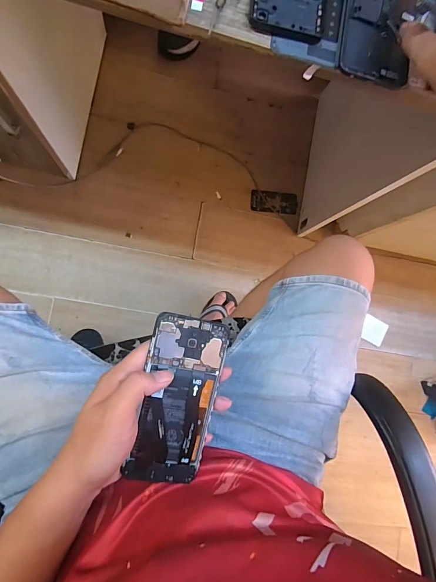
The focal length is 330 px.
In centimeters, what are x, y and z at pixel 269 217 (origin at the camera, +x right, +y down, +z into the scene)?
(16.9, -24.0, 109.4)

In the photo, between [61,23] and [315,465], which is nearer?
[315,465]

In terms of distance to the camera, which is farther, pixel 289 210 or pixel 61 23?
pixel 289 210

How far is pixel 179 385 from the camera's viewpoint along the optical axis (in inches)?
12.56

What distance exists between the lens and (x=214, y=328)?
1.061 ft

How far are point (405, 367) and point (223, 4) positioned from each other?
1189 millimetres

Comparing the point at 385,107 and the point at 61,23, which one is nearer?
the point at 61,23

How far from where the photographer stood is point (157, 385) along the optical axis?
29.4cm

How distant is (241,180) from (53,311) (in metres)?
0.71

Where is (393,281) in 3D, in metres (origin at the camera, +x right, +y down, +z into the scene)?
(0.628, -0.035, 1.193)

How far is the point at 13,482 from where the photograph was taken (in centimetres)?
39.0

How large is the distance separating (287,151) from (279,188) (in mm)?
130

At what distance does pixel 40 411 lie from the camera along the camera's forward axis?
403 millimetres

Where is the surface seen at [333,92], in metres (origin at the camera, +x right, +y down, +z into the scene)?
(0.357, -0.616, 1.031)

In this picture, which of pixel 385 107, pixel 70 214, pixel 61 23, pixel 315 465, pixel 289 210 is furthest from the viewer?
pixel 289 210

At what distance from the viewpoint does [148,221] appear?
1036 millimetres

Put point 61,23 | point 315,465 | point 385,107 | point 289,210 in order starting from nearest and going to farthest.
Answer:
1. point 315,465
2. point 61,23
3. point 385,107
4. point 289,210

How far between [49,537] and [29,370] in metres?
0.20

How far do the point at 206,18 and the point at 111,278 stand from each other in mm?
804

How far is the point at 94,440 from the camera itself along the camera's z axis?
269 millimetres

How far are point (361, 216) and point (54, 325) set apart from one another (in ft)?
3.04

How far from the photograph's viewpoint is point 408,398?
3.860 ft

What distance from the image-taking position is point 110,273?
102.3cm
